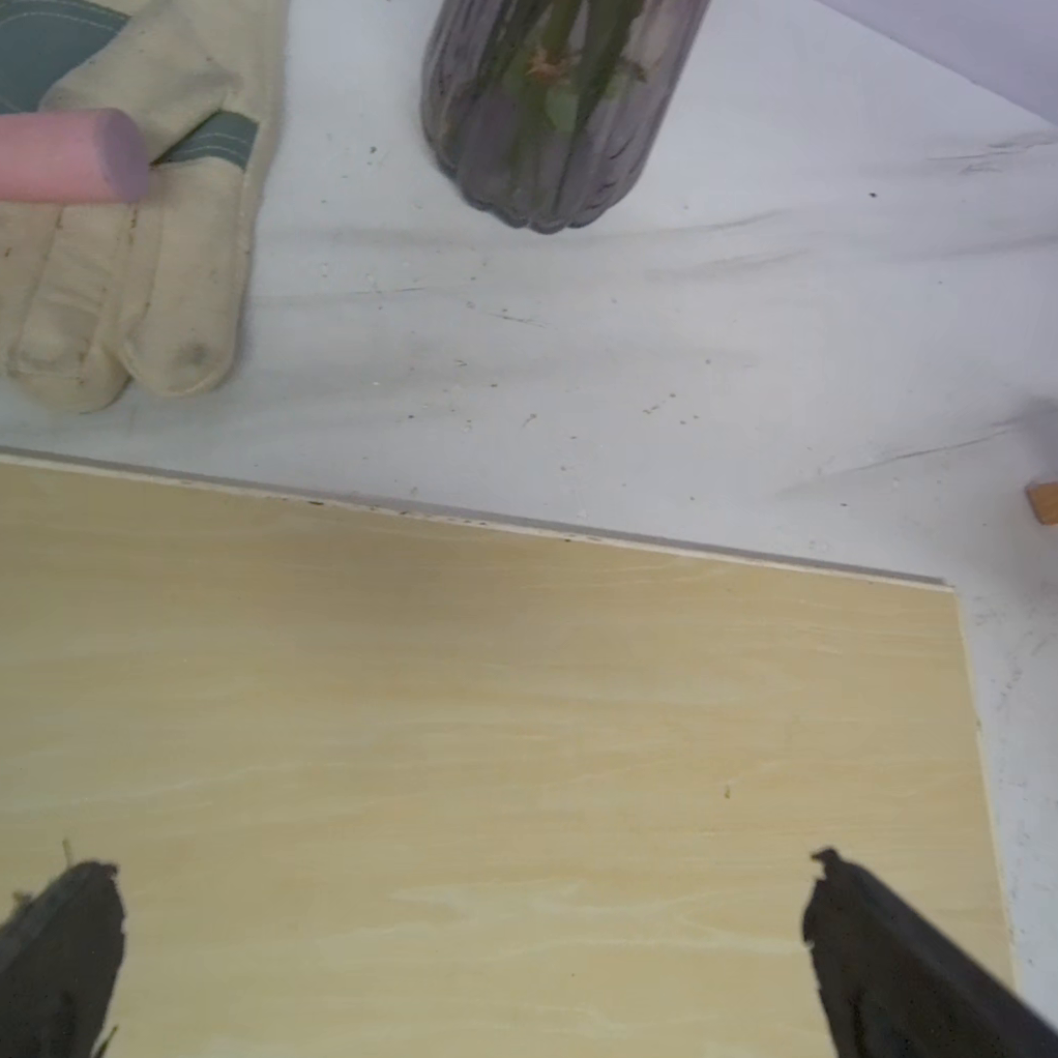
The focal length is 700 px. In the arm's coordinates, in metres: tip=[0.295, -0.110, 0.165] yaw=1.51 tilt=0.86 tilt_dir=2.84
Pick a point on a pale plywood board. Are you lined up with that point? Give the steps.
Pale plywood board: at (463, 773)
Going straight down, the gripper lands at: (360, 836)
Offset right in the image ≈ 0.034 m
Offset up in the image ≈ 0.018 m
Image right, in the arm's axes = (cos(yaw), sin(yaw)) = (cos(1.51), sin(1.51)) = (0.061, 0.998)
Image up, in the arm's axes = (-sin(yaw), cos(yaw)) = (-0.998, 0.061)
Move = offset right * image right + offset up * image up = 0.034 * (0.061, 0.998) + 0.018 * (-0.998, 0.061) = (-0.016, 0.035) m
Target = tip + move = (0.295, -0.110) + (-0.016, 0.035) = (0.279, -0.075) m
Distance to move = sqrt((-0.016)^2 + 0.035^2) = 0.038 m
Lined up (within 0.02 m)? 0.038 >= 0.02, so no
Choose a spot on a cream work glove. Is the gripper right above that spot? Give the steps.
Cream work glove: at (90, 2)
Going straight down, the gripper lands at: (360, 836)
Offset right in the image ≈ -0.126 m
Offset up in the image ≈ 0.287 m
Image right, in the arm's axes = (cos(yaw), sin(yaw)) = (cos(1.51), sin(1.51)) = (0.061, 0.998)
Image up, in the arm's axes = (-sin(yaw), cos(yaw)) = (-0.998, 0.061)
Move = offset right * image right + offset up * image up = -0.126 * (0.061, 0.998) + 0.287 * (-0.998, 0.061) = (-0.294, -0.108) m
Target = tip + move = (0.295, -0.110) + (-0.294, -0.108) = (0.001, -0.218) m
Distance to move = sqrt((-0.294)^2 + (-0.108)^2) = 0.313 m
Lined up (within 0.02 m)? 0.313 >= 0.02, so no
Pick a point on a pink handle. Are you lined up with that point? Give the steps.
Pink handle: at (34, 157)
Going straight down, the gripper lands at: (360, 836)
Offset right in the image ≈ -0.122 m
Offset up in the image ≈ 0.195 m
Image right, in the arm's axes = (cos(yaw), sin(yaw)) = (cos(1.51), sin(1.51)) = (0.061, 0.998)
Image up, in the arm's axes = (-sin(yaw), cos(yaw)) = (-0.998, 0.061)
Move = offset right * image right + offset up * image up = -0.122 * (0.061, 0.998) + 0.195 * (-0.998, 0.061) = (-0.202, -0.110) m
Target = tip + move = (0.295, -0.110) + (-0.202, -0.110) = (0.093, -0.220) m
Distance to move = sqrt((-0.202)^2 + (-0.110)^2) = 0.230 m
Lined up (within 0.02 m)? 0.230 >= 0.02, so no
